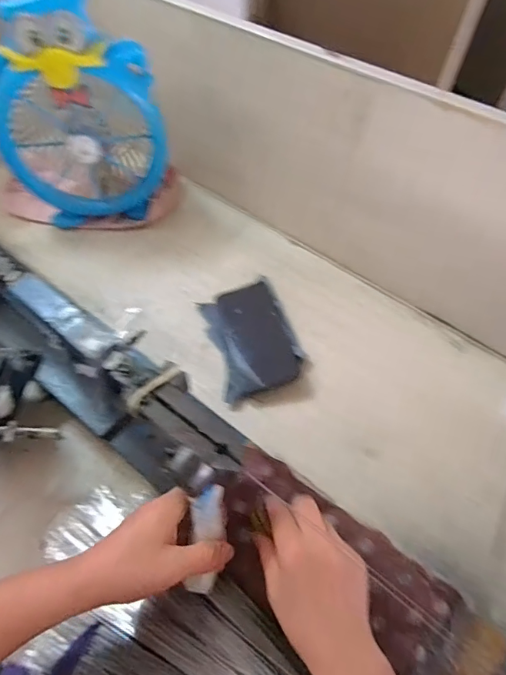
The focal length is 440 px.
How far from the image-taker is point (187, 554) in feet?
1.13

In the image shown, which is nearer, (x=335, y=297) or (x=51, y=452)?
(x=51, y=452)

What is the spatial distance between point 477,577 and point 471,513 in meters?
0.06

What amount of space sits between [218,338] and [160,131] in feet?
1.04

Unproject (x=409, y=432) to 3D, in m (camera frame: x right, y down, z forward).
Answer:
(0.186, 0.113, 0.526)

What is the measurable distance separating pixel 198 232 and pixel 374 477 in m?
0.44

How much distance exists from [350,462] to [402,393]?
4.62 inches

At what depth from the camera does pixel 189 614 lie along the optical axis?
1.313 feet

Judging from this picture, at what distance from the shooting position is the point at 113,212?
70.8cm

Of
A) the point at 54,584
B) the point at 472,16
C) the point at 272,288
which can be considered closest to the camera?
the point at 54,584

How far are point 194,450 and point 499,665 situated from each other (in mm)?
308

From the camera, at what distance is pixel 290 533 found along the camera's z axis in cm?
36.1

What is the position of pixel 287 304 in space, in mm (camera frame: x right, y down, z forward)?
(49, -47, 628)

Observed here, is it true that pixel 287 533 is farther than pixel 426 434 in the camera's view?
No

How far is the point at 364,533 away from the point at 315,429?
0.15 meters

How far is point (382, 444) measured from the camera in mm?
521

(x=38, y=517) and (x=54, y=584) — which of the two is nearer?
(x=54, y=584)

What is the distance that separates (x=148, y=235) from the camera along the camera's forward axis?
697 mm

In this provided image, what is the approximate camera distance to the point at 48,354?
1.693 feet

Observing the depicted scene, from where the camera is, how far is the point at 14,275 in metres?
0.46

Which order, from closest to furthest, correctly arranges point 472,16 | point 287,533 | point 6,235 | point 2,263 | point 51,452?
point 287,533
point 2,263
point 51,452
point 6,235
point 472,16

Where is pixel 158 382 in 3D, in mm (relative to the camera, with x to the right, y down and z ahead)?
(-82, 38, 376)

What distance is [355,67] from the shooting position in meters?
0.55
